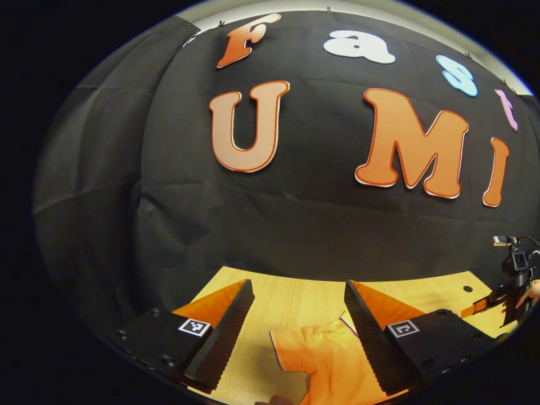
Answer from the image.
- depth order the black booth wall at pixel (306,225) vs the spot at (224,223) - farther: spot at (224,223)
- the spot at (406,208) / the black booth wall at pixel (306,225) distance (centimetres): 30.1
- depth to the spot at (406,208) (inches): 15.3
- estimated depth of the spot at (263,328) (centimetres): 35.0
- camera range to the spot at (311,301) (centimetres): 45.8
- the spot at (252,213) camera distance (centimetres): 56.7
